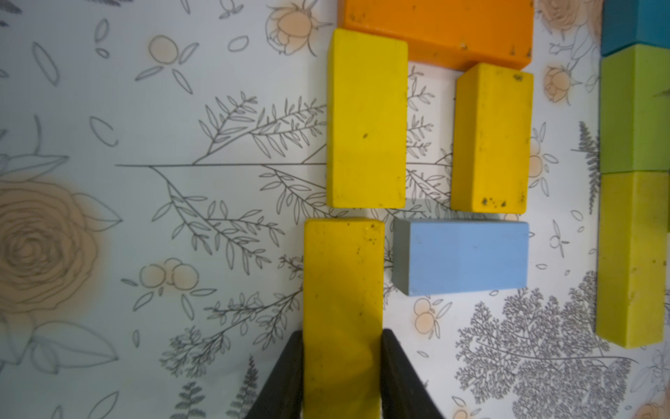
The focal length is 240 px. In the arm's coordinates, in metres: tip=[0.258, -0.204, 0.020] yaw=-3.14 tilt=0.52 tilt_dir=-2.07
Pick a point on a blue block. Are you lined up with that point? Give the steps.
Blue block: at (450, 255)
Spot straight below the gripper: (338, 341)
Offset right in the picture ≈ 0.046 m
Offset up in the picture ≈ 0.032 m
Picture right, in the arm's axes = (cos(yaw), sin(yaw)) = (cos(-3.14), sin(-3.14)) = (-1.000, -0.002)
Picture up, in the arm's axes = (-sin(yaw), cos(yaw)) = (0.002, -1.000)
Move = offset right * picture right + offset up * picture up = 0.046 * (-1.000, -0.002) + 0.032 * (0.002, -1.000) = (-0.046, -0.032) m
Goal = tip + move = (0.258, -0.204) + (-0.046, -0.032) = (0.212, -0.236) m
Distance to move = sqrt((-0.046)^2 + (-0.032)^2) = 0.056 m
Lined up (within 0.02 m)? 0.056 >= 0.02, so no
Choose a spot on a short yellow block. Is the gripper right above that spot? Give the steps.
Short yellow block: at (494, 90)
Spot straight below the gripper: (338, 341)
Offset right in the picture ≈ 0.066 m
Offset up in the picture ≈ 0.097 m
Picture right, in the arm's axes = (cos(yaw), sin(yaw)) = (cos(-3.14), sin(-3.14)) = (-1.000, -0.002)
Picture up, in the arm's axes = (-sin(yaw), cos(yaw)) = (0.002, -1.000)
Move = offset right * picture right + offset up * picture up = 0.066 * (-1.000, -0.002) + 0.097 * (0.002, -1.000) = (-0.066, -0.097) m
Goal = tip + move = (0.258, -0.204) + (-0.066, -0.097) = (0.192, -0.301) m
Distance to move = sqrt((-0.066)^2 + (-0.097)^2) = 0.117 m
Lined up (within 0.02 m)? 0.117 >= 0.02, so no
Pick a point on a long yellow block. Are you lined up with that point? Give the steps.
Long yellow block: at (343, 291)
Spot straight below the gripper: (338, 341)
Offset right in the picture ≈ -0.001 m
Offset up in the picture ≈ 0.023 m
Picture right, in the arm's axes = (cos(yaw), sin(yaw)) = (cos(-3.14), sin(-3.14)) = (-1.000, -0.002)
Picture up, in the arm's axes = (-sin(yaw), cos(yaw)) = (0.002, -1.000)
Move = offset right * picture right + offset up * picture up = -0.001 * (-1.000, -0.002) + 0.023 * (0.002, -1.000) = (0.001, -0.023) m
Goal = tip + move = (0.258, -0.204) + (0.001, -0.023) = (0.259, -0.227) m
Distance to move = sqrt(0.001^2 + (-0.023)^2) = 0.023 m
Lined up (within 0.02 m)? 0.023 >= 0.02, so no
